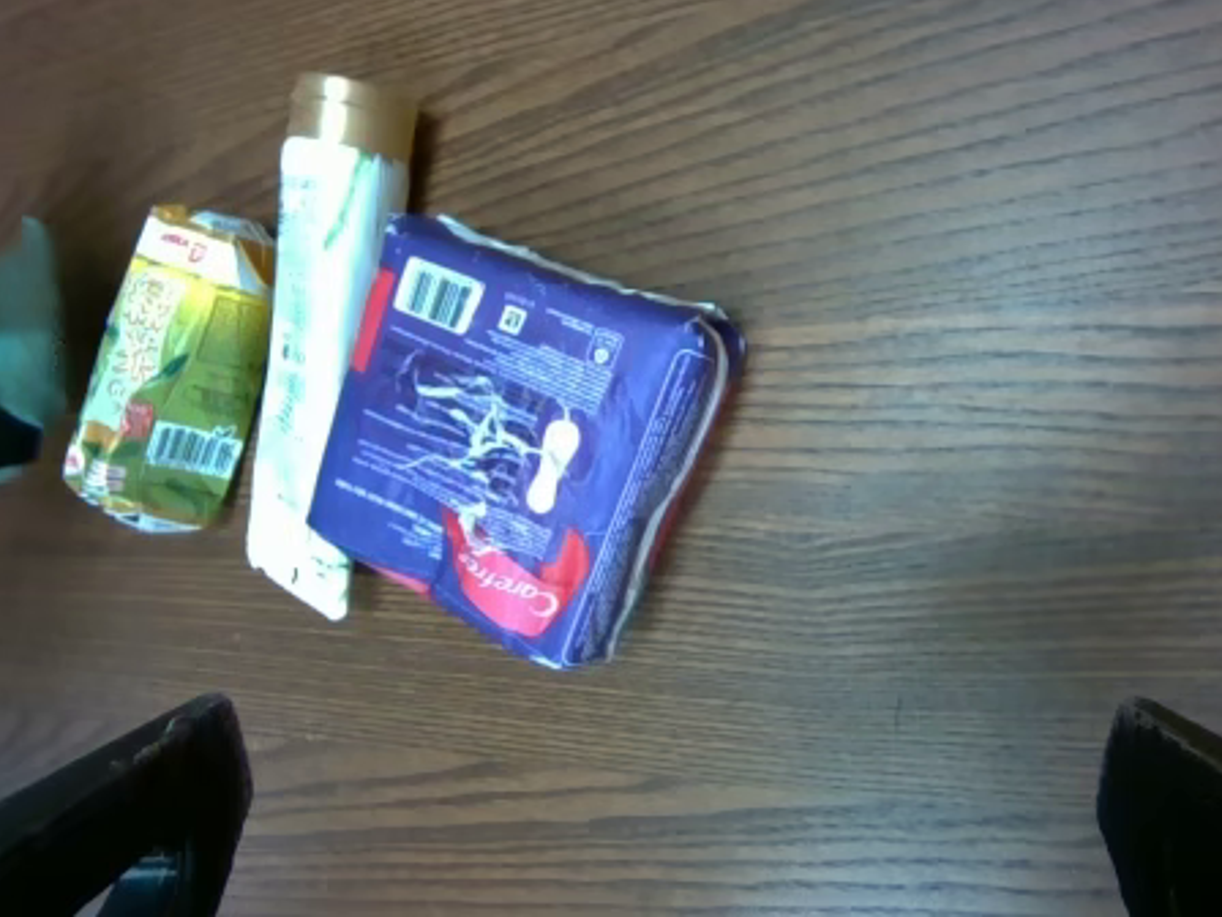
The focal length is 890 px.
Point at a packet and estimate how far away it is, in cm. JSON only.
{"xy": [151, 457], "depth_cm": 36.8}
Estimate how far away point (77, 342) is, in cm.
45.3
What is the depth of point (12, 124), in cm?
47.4
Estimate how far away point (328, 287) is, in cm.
34.1
